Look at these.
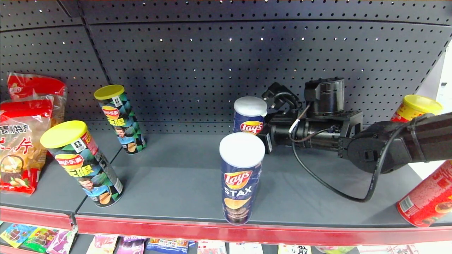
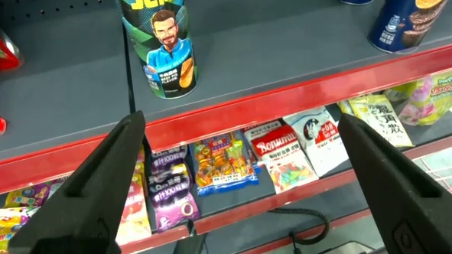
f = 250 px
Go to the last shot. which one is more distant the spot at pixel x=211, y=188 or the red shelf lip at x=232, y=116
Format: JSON {"result": "spot at pixel x=211, y=188"}
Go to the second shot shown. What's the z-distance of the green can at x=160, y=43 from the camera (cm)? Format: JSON {"result_cm": 24.9}
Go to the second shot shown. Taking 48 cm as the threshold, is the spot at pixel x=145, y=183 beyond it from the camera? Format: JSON {"result": true}
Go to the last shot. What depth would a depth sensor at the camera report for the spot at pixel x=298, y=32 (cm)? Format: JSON {"result_cm": 38.3}
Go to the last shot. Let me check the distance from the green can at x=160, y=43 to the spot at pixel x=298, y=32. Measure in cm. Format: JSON {"result_cm": 22.7}
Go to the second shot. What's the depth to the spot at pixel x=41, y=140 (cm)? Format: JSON {"result_cm": 28.0}
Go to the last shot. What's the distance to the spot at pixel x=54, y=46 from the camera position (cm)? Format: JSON {"result_cm": 39.3}
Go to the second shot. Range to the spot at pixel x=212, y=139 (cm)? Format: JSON {"result_cm": 70.5}
